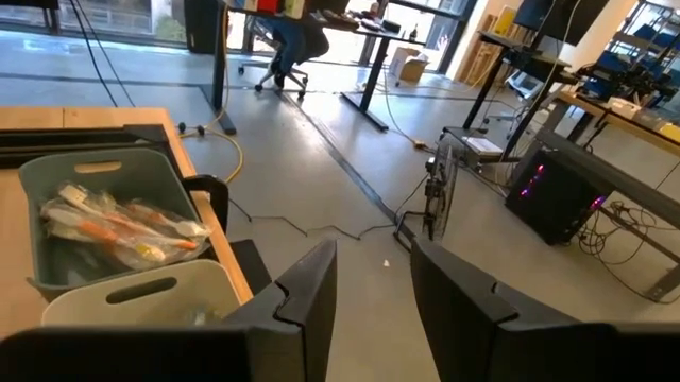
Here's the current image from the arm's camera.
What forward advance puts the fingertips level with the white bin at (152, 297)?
16.7 centimetres

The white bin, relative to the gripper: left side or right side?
left

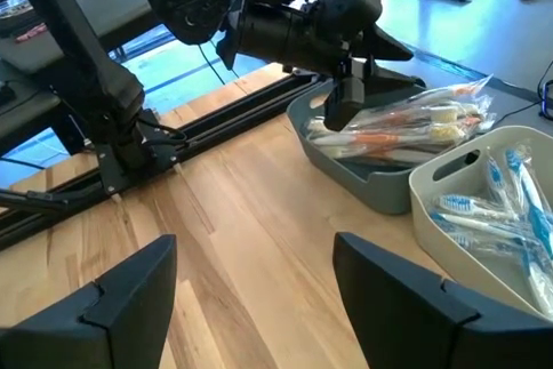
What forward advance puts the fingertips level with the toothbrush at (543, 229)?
16.7 centimetres

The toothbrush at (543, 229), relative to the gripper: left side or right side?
right

